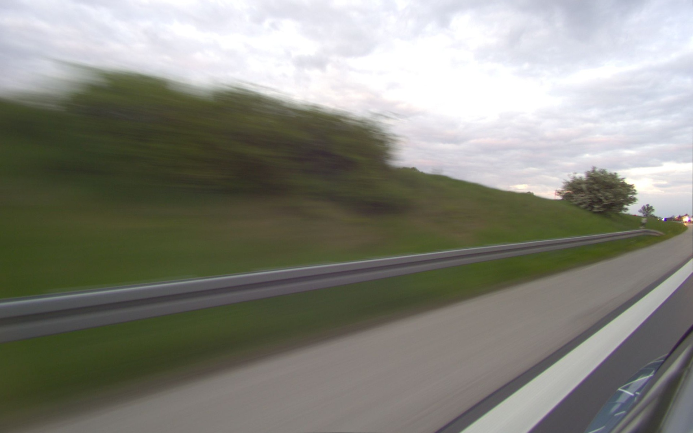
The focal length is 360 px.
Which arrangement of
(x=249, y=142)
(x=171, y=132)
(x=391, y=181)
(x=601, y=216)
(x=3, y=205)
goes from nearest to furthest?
(x=3, y=205)
(x=171, y=132)
(x=249, y=142)
(x=391, y=181)
(x=601, y=216)

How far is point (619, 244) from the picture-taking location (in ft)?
50.4

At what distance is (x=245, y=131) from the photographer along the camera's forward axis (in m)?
10.5

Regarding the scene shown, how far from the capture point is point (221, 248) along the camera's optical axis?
727cm

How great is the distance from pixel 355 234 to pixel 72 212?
6.80 metres

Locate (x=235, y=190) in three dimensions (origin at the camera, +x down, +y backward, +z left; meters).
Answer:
(-0.61, -10.23, 3.05)

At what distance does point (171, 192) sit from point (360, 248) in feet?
16.8

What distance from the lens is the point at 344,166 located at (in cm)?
1372

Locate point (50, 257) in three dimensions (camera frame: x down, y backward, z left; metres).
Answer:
(0.68, -5.70, 4.63)

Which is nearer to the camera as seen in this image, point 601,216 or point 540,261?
point 540,261

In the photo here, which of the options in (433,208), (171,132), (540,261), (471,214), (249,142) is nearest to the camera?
(540,261)

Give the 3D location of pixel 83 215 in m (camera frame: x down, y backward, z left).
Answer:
(0.06, -7.07, 5.09)

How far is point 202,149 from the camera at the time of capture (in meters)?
9.97

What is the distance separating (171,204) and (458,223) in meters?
10.7

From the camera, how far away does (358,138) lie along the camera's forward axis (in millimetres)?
14517

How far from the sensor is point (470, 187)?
2265cm

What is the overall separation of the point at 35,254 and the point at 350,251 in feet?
19.3

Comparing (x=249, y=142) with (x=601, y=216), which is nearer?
(x=249, y=142)

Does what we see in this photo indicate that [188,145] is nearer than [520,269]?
No

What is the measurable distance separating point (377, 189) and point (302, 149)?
3025mm

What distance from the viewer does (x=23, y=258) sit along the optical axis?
5.36 metres

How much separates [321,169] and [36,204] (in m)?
8.43

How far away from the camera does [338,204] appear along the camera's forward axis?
1233 centimetres
